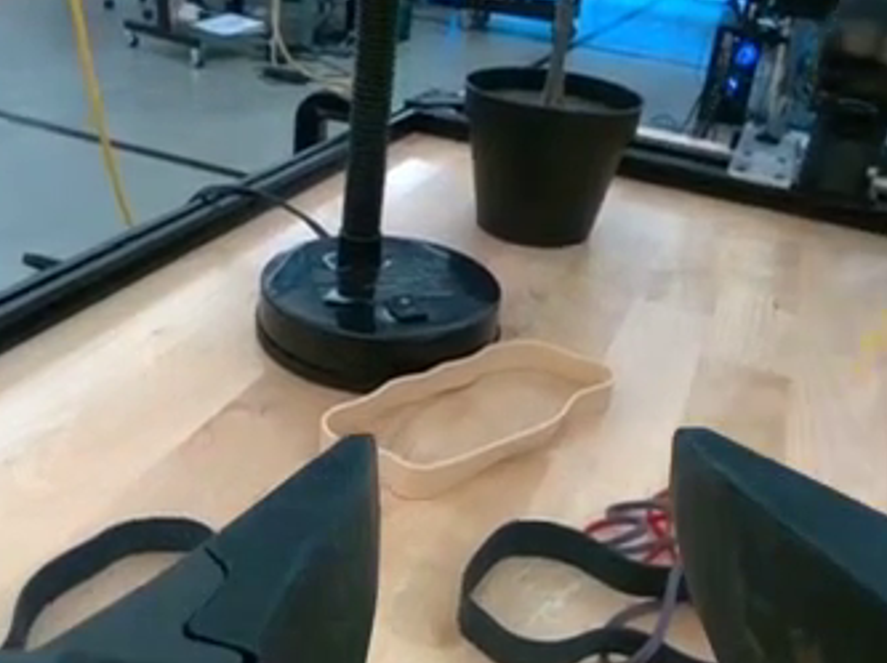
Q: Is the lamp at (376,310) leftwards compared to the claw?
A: Yes
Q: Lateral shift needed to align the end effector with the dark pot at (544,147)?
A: Right 5.3 centimeters
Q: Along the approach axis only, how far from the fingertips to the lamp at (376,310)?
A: Roughly 29.7 centimeters
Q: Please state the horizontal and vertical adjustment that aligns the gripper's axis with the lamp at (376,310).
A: Left 4.2 centimeters; down 8.9 centimeters
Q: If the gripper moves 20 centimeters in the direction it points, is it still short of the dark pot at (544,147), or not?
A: Yes
